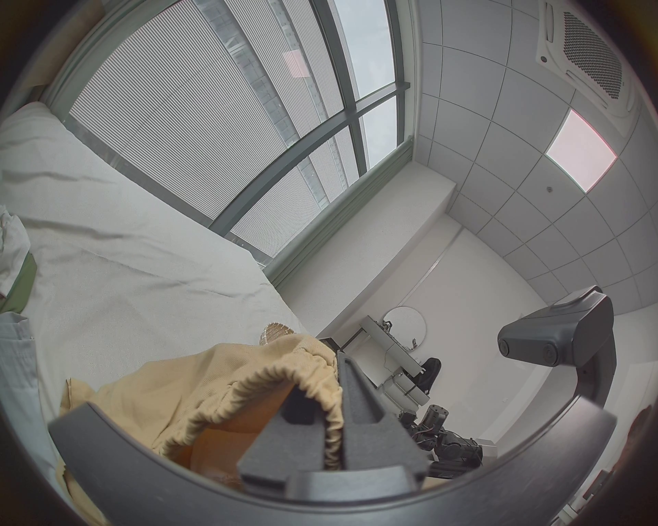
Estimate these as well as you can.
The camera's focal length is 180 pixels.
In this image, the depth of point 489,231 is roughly 213.5 cm.
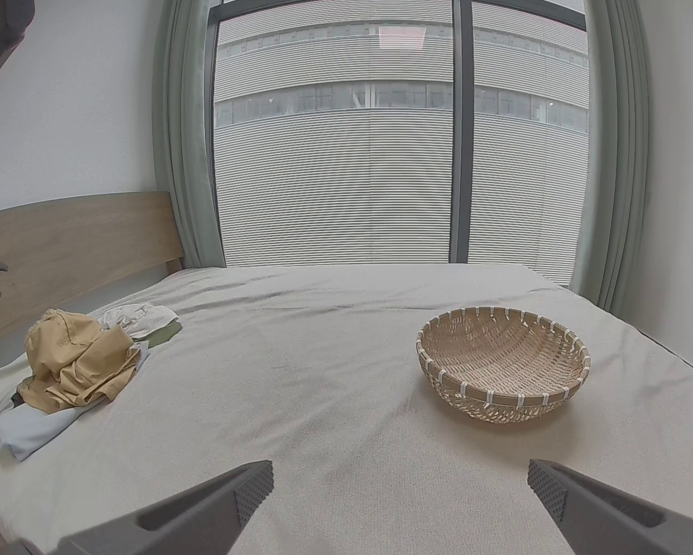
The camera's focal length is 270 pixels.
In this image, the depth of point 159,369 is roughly 53.6 cm.
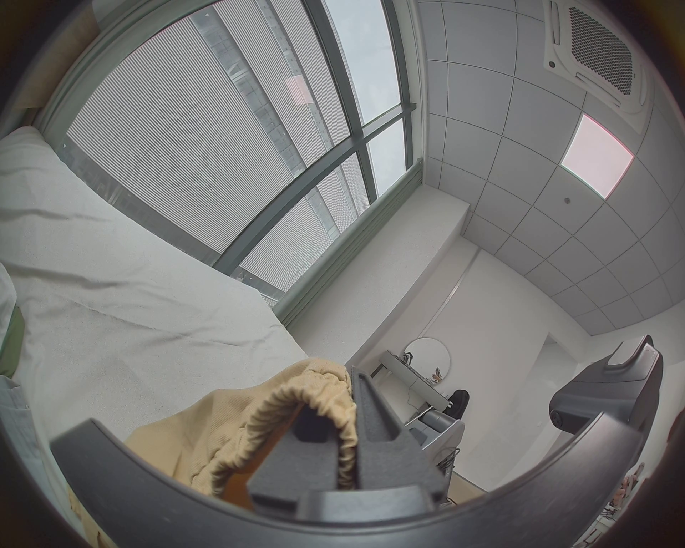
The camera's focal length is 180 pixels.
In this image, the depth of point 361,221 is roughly 199.9 cm.
